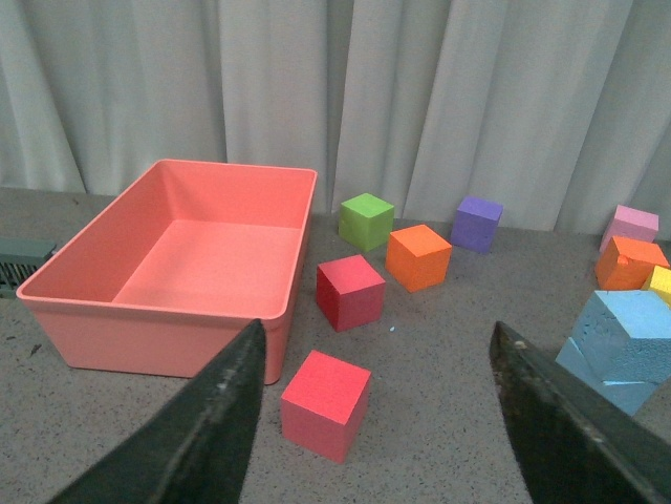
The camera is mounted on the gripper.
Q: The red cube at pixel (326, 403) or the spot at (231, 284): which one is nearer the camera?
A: red cube at pixel (326, 403)
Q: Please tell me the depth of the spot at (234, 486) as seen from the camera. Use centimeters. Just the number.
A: 8.2
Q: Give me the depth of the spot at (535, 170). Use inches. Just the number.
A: 26.4
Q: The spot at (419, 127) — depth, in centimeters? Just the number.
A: 66.4
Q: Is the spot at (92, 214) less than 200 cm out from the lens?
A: yes
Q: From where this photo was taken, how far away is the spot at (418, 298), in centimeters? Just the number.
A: 55.0
